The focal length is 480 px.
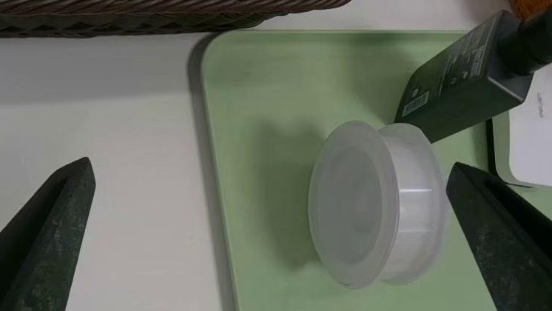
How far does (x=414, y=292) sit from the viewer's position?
36.8 cm

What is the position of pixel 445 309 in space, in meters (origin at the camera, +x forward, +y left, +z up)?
(0.374, -0.131, -0.119)

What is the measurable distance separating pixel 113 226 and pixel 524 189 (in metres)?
0.351

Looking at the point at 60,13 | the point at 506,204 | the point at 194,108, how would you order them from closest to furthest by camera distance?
the point at 506,204
the point at 60,13
the point at 194,108

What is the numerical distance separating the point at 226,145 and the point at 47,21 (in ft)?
0.471

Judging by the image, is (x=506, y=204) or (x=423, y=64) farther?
(x=423, y=64)

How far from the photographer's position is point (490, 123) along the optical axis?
0.445 meters

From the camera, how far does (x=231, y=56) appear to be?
14.61 inches

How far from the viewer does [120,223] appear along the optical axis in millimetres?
308

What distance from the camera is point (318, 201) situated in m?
0.343

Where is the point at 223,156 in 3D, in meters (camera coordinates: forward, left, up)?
(0.346, 0.038, -0.001)

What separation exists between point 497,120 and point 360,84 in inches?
4.81

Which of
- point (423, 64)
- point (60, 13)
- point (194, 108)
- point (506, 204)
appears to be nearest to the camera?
point (506, 204)

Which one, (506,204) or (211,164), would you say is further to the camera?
(211,164)

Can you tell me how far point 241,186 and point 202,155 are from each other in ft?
0.119

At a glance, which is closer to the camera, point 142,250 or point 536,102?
point 142,250

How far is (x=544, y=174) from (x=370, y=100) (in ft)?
0.518

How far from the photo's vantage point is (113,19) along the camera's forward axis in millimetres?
309

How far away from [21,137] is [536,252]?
0.302 m

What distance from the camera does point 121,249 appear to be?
0.303 m

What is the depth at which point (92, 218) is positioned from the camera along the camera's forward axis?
0.994 feet

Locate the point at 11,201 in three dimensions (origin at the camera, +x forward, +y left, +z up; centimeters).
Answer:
(28.8, 16.8, -2.9)

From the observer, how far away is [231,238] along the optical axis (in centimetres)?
32.8
